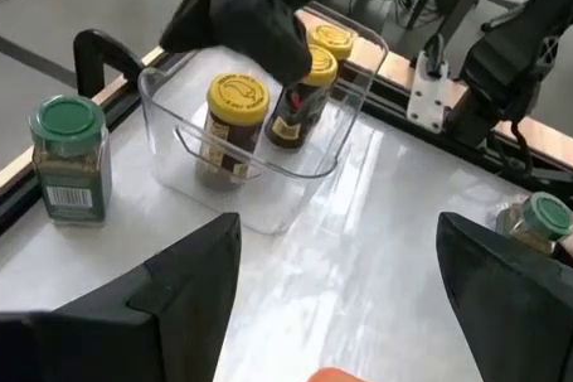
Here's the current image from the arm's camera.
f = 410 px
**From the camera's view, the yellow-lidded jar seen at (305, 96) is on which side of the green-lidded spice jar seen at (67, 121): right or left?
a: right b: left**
a: right

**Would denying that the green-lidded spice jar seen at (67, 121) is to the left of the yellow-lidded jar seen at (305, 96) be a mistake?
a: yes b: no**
a: yes

